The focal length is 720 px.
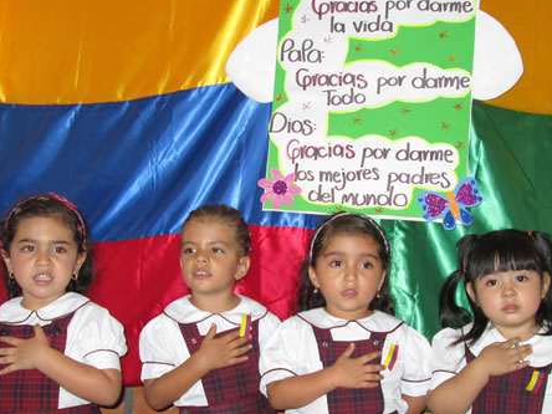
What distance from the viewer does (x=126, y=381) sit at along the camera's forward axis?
7.18ft

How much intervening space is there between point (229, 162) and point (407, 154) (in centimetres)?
54

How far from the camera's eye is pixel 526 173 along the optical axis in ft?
7.02

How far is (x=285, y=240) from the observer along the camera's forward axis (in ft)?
7.18

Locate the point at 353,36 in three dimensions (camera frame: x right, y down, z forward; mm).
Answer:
(237, -516, 2199)

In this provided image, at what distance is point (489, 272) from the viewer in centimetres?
179

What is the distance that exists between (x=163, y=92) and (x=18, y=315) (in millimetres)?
804

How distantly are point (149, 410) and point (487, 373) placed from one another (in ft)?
3.68

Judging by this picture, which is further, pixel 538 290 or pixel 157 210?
pixel 157 210

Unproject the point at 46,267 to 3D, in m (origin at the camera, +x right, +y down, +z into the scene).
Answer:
(-0.61, 0.16, 1.92)

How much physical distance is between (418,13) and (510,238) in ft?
2.55

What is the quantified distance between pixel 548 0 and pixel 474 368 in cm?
114

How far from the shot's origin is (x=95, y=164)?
7.44 feet

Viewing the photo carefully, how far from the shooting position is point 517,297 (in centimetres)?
176

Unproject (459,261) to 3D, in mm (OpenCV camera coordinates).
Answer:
(517, 155, 1998)

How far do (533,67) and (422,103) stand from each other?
13.8 inches

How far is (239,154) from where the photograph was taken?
7.32 ft

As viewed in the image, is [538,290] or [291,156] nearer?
[538,290]

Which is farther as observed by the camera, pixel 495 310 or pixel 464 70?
pixel 464 70

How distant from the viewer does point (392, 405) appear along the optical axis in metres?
1.83

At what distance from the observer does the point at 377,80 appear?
85.7 inches
